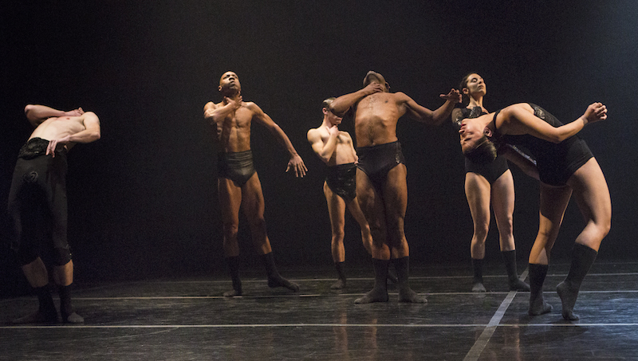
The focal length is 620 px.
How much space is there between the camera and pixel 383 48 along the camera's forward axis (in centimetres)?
713

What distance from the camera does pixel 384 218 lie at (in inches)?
165

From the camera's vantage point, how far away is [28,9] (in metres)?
6.77

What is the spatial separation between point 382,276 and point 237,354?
164cm

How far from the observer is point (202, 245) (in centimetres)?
775

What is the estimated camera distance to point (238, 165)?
5059mm

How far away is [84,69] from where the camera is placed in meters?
7.34

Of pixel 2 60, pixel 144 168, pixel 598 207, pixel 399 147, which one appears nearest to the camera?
pixel 598 207

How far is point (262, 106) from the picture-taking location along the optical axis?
294 inches

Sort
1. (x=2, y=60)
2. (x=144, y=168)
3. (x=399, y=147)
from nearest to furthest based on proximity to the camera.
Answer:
(x=399, y=147) < (x=2, y=60) < (x=144, y=168)

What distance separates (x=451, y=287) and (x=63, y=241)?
2876 millimetres

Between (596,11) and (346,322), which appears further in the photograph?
(596,11)

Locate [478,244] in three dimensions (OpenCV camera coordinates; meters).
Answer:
(1.21, 0.48, 4.68)

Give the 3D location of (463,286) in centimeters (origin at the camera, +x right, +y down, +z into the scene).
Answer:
(114, 84, 487)

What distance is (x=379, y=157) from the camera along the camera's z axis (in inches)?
162

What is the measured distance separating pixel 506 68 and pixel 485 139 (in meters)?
3.77

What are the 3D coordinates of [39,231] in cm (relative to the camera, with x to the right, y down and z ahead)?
(-323, 59, 712)

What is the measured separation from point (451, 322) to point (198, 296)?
8.02 feet

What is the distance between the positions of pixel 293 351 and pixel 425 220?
4552 millimetres

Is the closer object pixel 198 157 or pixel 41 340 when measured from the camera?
pixel 41 340

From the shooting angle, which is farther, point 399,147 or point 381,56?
point 381,56

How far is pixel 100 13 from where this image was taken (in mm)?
7301

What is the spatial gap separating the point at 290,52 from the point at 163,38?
5.15 feet
